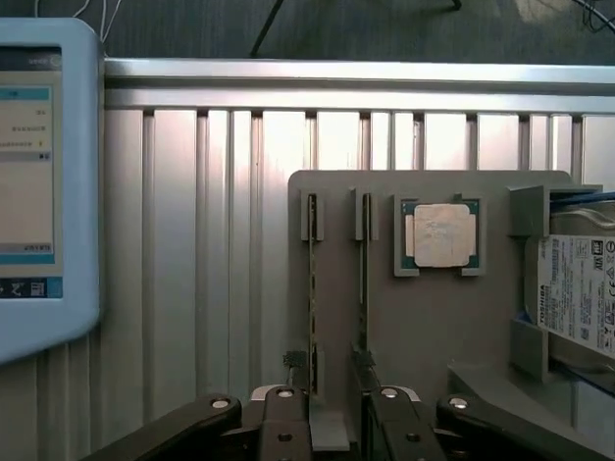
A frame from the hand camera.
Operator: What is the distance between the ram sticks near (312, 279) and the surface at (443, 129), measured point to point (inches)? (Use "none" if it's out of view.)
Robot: 5.8
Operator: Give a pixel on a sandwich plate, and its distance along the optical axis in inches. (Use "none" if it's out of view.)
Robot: none
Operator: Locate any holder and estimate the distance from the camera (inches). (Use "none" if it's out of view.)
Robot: (424, 328), 11.0 inches
